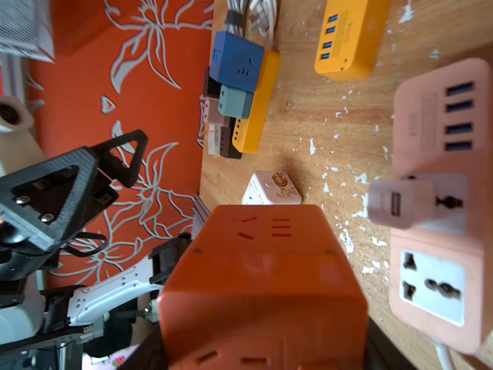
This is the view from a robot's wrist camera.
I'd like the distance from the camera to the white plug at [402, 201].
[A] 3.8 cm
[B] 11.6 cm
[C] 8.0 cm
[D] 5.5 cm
B
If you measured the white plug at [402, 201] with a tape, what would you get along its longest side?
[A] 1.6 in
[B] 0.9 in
A
